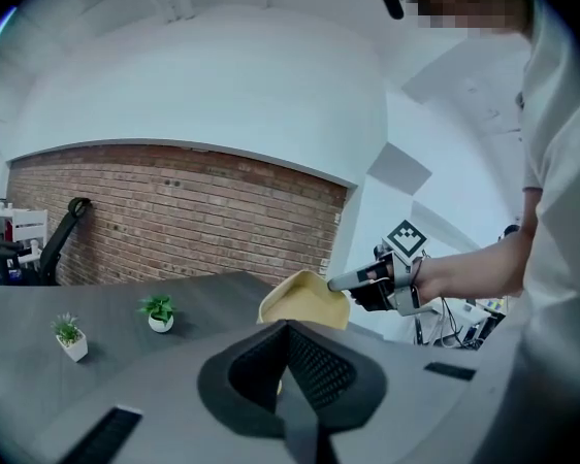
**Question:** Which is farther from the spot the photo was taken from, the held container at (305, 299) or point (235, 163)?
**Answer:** point (235, 163)

